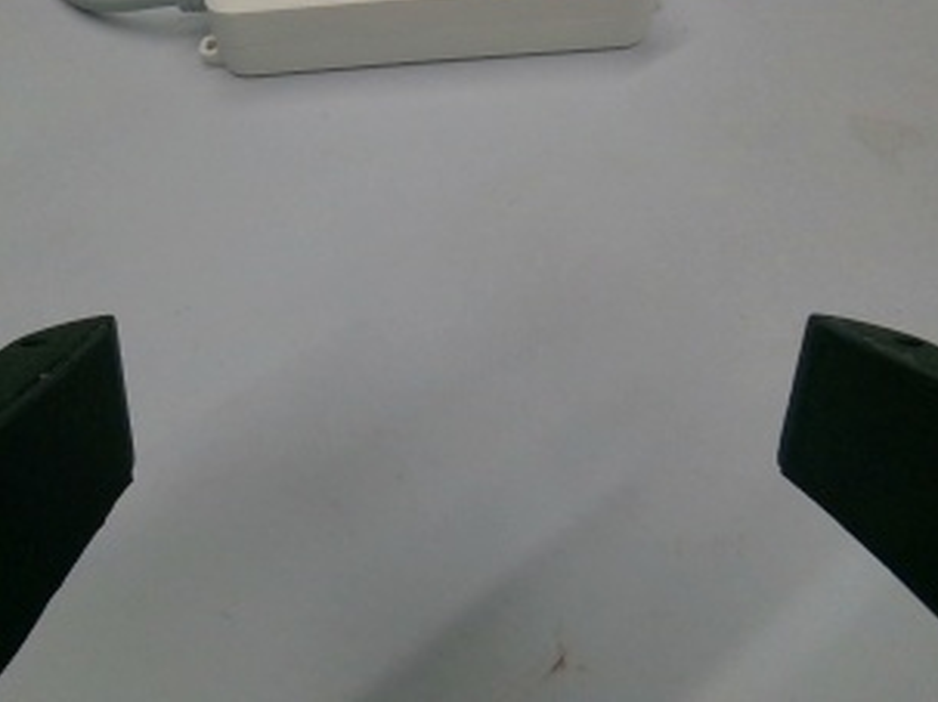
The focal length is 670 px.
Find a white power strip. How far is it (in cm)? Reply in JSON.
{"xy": [308, 13], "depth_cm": 23.8}
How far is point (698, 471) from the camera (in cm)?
16.7
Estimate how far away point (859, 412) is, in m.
0.081
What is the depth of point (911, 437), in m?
0.075
